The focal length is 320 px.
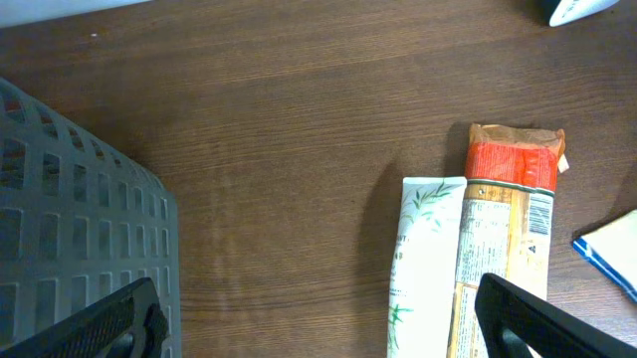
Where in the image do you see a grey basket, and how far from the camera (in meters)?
[70, 219], 0.198 meters

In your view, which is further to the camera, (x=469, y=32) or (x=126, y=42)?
(x=126, y=42)

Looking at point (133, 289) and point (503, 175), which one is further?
point (503, 175)

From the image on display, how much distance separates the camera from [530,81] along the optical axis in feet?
1.201

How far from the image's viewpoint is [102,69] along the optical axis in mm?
437

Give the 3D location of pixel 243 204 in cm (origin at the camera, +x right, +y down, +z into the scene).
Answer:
(-8.8, 2.8, 37.2)

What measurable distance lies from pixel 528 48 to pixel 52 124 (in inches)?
18.27

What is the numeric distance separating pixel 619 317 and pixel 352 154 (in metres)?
0.303

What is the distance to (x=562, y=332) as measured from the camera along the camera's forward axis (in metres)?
0.064

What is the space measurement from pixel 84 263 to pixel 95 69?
0.349m

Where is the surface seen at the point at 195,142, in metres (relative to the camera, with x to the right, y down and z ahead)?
(-0.153, -0.046, 0.397)

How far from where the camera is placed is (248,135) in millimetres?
391

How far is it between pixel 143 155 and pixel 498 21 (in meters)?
0.464

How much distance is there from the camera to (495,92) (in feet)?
1.207

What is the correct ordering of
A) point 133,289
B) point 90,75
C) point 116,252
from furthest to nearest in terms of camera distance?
point 90,75 → point 116,252 → point 133,289

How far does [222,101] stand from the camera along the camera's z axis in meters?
0.405

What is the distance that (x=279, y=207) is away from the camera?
36.7 cm

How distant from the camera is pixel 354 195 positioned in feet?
1.182
